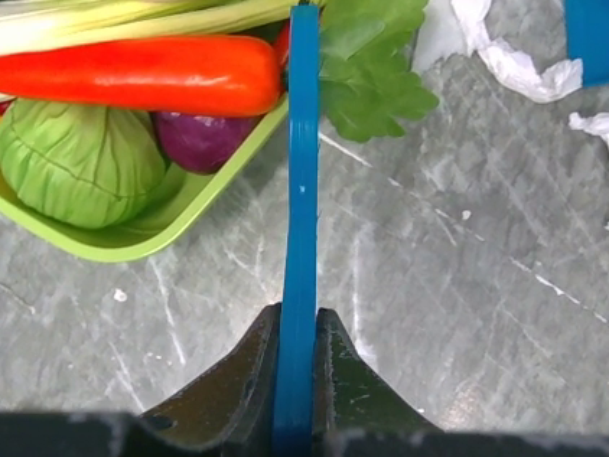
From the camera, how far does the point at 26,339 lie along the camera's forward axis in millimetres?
423

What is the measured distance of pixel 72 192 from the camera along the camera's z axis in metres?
0.334

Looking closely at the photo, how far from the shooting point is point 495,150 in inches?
15.70

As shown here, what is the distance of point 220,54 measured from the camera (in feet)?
1.020

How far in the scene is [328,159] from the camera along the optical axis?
1.346 feet

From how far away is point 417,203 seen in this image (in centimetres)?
40.2

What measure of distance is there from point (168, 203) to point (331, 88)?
0.157 metres

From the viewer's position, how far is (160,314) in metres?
0.415

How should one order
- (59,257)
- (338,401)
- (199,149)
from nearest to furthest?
(338,401) → (199,149) → (59,257)

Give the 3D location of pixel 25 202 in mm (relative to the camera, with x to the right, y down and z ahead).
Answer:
(-166, -15, 342)

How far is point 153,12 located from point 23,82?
0.084 m

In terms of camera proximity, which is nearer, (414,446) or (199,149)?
(414,446)

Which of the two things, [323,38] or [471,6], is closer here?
[323,38]

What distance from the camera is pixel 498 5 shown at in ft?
1.328

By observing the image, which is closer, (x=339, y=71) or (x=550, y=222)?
(x=339, y=71)

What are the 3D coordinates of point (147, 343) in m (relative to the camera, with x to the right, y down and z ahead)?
(-0.114, 0.085, 0.414)

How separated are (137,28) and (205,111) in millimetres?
70

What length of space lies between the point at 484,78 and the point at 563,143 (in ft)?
0.238

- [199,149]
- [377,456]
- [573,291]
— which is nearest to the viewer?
[377,456]

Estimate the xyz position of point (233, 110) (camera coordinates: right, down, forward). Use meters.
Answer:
(-0.039, -0.065, 0.319)

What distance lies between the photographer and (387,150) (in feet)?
1.333

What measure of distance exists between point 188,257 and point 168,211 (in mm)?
36

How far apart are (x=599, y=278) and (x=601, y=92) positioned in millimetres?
132
